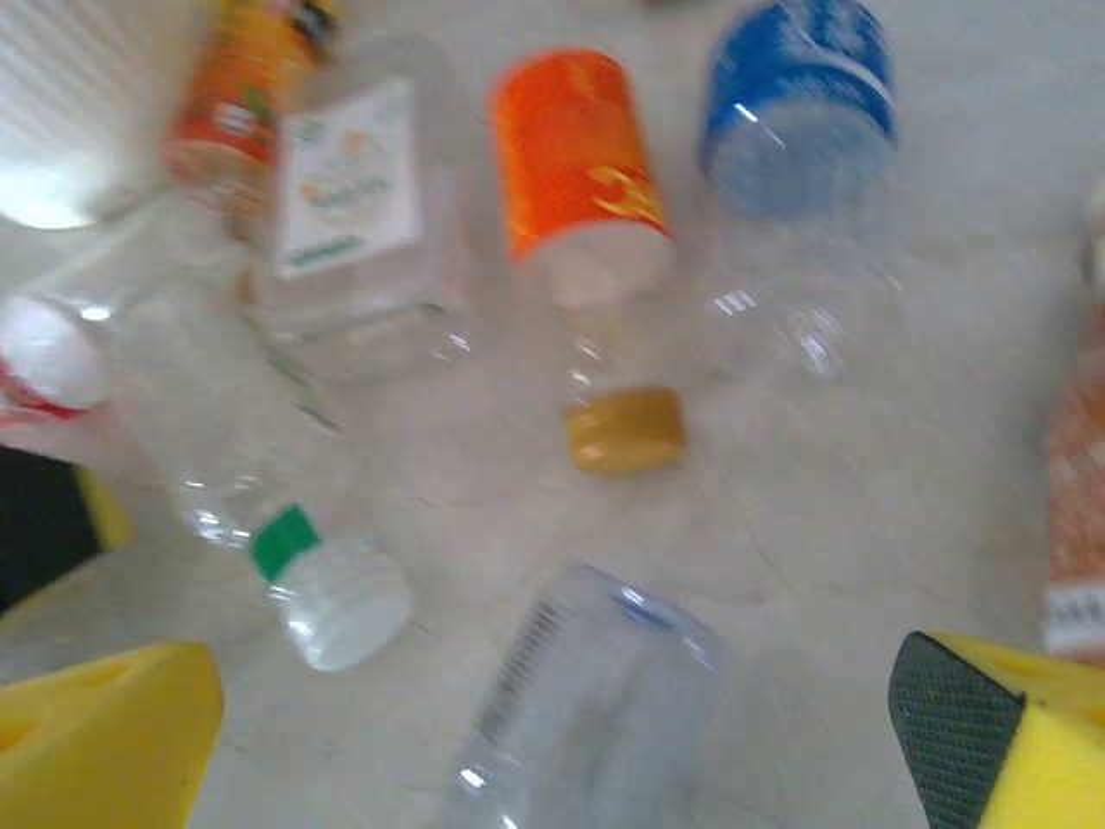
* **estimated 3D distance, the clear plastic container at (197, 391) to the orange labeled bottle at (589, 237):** 16.2 centimeters.
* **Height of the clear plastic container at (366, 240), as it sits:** 5.2 centimeters.
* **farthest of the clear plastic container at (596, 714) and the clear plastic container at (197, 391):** The clear plastic container at (197, 391).
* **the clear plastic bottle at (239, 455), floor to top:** 4.7 centimeters.
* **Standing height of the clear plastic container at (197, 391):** 4.8 centimeters.
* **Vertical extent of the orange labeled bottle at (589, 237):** 6.4 centimeters.
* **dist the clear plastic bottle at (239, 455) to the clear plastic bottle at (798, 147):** 22.2 centimeters.
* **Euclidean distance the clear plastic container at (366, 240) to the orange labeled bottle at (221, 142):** 10.3 centimeters.
